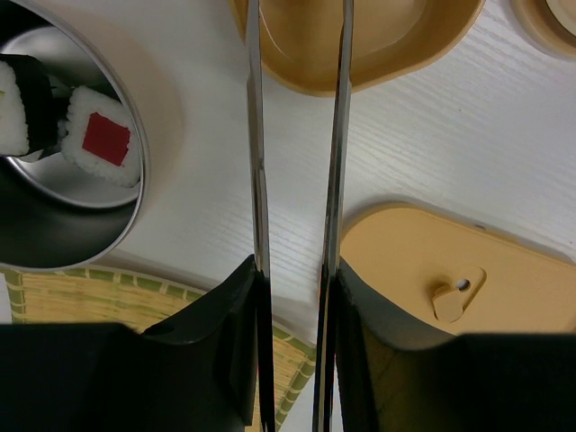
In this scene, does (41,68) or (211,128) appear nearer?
(41,68)

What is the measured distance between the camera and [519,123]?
193 millimetres

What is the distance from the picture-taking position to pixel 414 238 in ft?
0.71

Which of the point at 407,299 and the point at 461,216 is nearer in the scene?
the point at 461,216

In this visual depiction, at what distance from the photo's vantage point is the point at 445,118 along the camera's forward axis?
0.632 feet

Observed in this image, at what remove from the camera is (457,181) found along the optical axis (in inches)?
8.17

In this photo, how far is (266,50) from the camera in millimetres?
167

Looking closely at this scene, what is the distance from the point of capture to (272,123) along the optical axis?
7.68 inches

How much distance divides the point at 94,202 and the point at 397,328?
0.20 meters

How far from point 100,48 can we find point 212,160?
80mm

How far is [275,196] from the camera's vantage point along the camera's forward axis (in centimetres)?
21.3

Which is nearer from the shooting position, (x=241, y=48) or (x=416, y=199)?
(x=241, y=48)

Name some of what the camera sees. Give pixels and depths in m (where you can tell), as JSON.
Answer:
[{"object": "steel bowl", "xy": [132, 214]}, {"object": "woven yellow mat", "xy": [90, 301], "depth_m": 0.236}]

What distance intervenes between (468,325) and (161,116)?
242 mm

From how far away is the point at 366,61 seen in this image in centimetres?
17.2

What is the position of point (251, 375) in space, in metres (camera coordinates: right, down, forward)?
(-0.011, 0.042, 0.092)

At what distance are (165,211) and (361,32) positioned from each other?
0.490 feet

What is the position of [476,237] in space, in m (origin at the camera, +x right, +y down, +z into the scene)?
(0.114, 0.013, 0.216)
